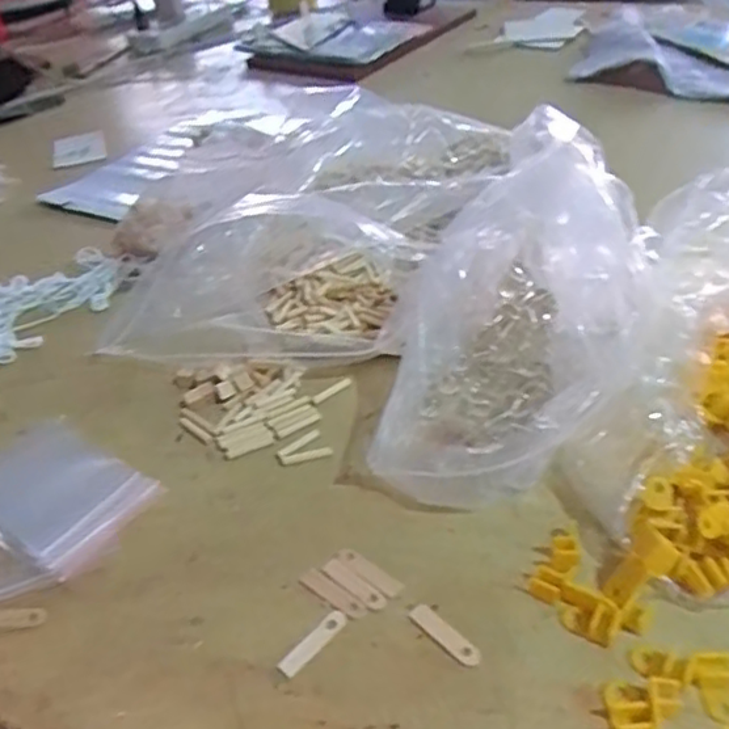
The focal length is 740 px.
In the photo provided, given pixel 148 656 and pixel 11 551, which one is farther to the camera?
pixel 11 551

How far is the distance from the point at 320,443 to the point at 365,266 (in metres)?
0.191

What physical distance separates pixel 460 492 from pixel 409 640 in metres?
0.090

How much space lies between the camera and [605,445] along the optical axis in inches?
15.68

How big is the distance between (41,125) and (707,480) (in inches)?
36.80

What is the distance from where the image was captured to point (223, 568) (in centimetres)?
39.2

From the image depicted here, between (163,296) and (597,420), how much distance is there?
335 mm

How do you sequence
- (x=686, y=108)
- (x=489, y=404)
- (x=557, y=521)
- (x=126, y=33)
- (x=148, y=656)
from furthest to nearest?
(x=126, y=33) → (x=686, y=108) → (x=489, y=404) → (x=557, y=521) → (x=148, y=656)

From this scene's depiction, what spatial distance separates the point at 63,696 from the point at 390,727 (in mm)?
154

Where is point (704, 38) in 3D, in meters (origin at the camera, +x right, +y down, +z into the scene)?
(0.477, -0.457, 1.033)

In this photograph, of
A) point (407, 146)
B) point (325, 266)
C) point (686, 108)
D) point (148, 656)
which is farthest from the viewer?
point (686, 108)

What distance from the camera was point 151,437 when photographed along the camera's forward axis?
1.567 feet

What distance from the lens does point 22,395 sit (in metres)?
0.515

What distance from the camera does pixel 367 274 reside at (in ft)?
1.918

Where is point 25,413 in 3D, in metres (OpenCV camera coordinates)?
(-0.232, 0.034, 0.505)

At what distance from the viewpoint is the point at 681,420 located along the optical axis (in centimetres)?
39.7

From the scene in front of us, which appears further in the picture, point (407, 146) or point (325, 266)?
point (407, 146)

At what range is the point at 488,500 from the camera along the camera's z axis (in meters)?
0.408

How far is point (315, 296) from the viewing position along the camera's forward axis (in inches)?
22.05

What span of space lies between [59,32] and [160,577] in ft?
3.729

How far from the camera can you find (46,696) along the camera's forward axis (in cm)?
34.5

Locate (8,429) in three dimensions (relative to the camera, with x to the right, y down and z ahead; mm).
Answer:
(-237, 43, 491)

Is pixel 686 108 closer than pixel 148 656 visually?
No
